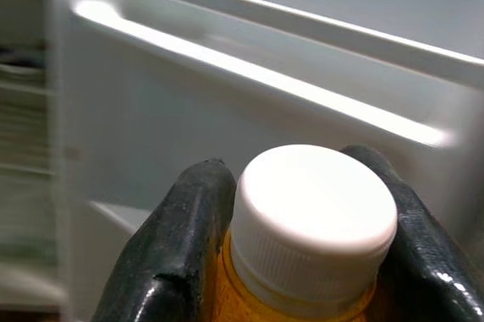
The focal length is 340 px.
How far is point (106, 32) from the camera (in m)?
0.31
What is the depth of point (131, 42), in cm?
30.4
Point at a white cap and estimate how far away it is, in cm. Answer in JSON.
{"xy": [313, 226], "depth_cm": 5.6}
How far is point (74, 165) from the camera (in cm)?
38.5
